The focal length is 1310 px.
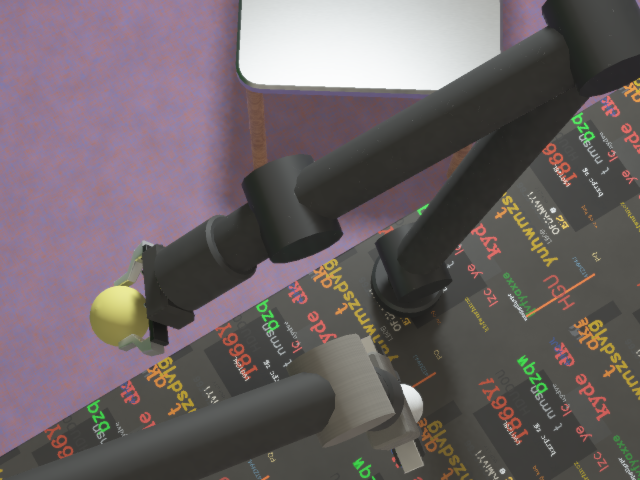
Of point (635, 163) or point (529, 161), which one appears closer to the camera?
point (529, 161)

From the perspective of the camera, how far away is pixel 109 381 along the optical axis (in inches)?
96.45

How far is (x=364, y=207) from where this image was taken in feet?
8.377

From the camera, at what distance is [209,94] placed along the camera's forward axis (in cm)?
261.4

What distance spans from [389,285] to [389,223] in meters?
1.028

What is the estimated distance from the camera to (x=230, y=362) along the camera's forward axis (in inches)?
60.19

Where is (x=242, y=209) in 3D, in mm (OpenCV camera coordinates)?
(-66, -26, 1115)

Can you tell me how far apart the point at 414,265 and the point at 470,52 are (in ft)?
2.698

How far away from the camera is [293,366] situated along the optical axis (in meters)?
0.912

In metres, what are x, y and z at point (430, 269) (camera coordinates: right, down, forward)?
(0.120, 0.032, 1.415)

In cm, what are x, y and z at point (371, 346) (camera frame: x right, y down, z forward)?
(4.3, 9.0, 110.0)

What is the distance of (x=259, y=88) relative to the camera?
213.0cm

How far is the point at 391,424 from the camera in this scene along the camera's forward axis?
102.4 cm

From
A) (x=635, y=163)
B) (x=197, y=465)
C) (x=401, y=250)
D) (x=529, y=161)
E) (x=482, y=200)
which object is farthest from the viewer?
(x=635, y=163)

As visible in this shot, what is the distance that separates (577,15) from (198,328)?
5.309 ft

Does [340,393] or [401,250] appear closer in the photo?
[340,393]

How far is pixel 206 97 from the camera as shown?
102.83 inches

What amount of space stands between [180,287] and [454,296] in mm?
500

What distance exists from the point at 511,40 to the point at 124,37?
78.5 cm

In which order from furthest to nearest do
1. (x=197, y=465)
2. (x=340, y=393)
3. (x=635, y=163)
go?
(x=635, y=163) → (x=340, y=393) → (x=197, y=465)

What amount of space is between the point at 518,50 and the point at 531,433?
25.45 inches

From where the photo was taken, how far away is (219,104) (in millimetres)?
2608
